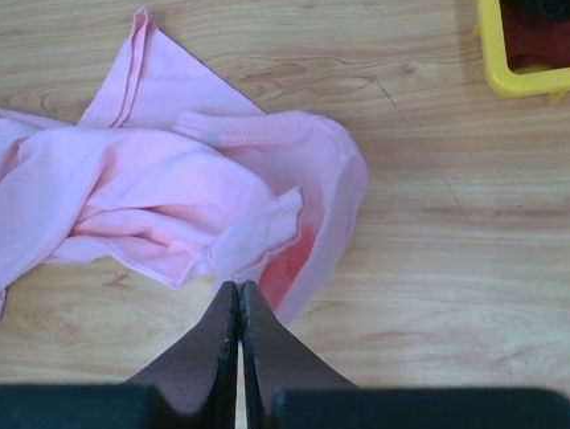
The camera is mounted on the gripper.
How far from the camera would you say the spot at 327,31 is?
16.7in
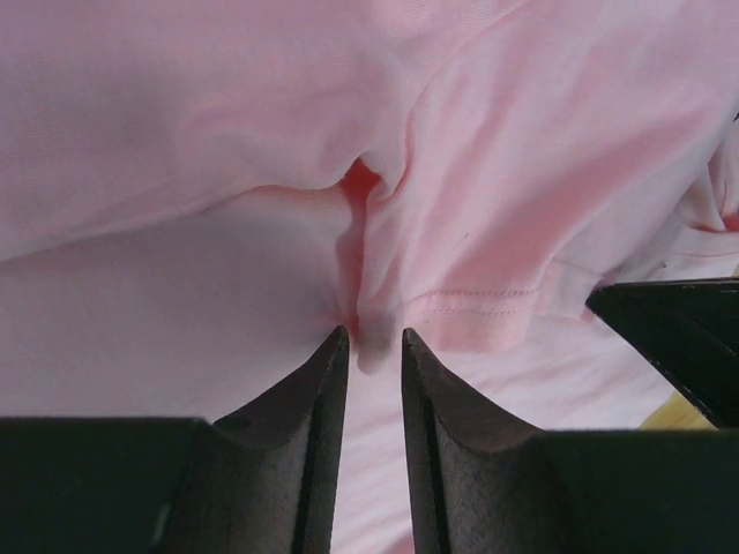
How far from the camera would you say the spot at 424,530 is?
3.1in
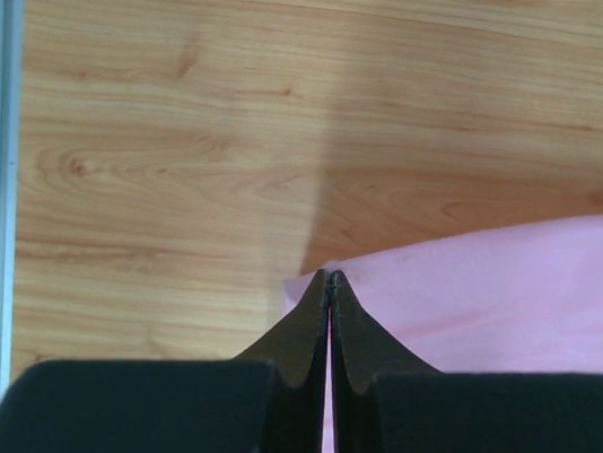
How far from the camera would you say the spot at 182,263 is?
10.6in
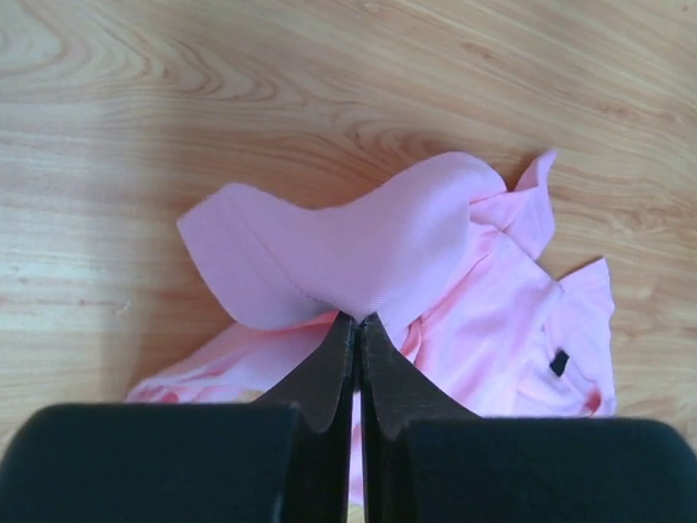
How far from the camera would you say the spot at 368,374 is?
3.6in
